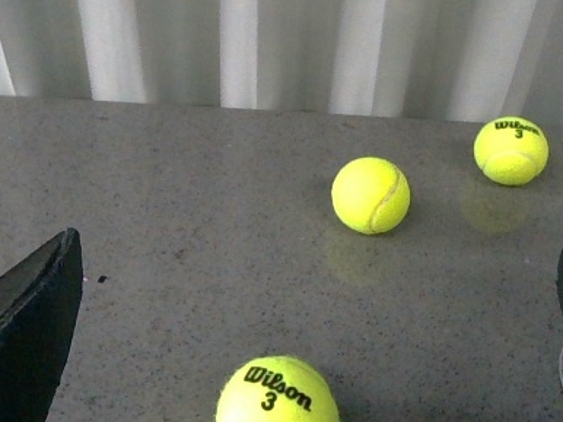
Depth aside, aligning with the ball at (277,409) needs a move of 0 millimeters to the left and 206 millimeters down.
To be level with the ball at (277,409), the gripper must still advance 112 millimeters.
